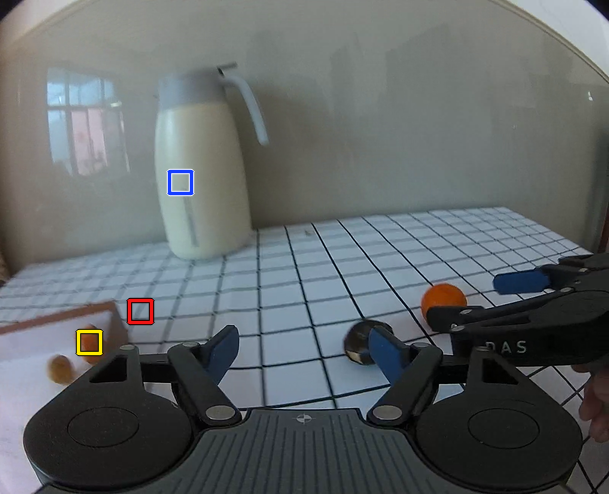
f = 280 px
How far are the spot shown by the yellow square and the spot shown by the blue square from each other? ~22.7 cm
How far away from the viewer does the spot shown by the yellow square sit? ~18.6 cm
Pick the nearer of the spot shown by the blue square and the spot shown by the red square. The spot shown by the red square
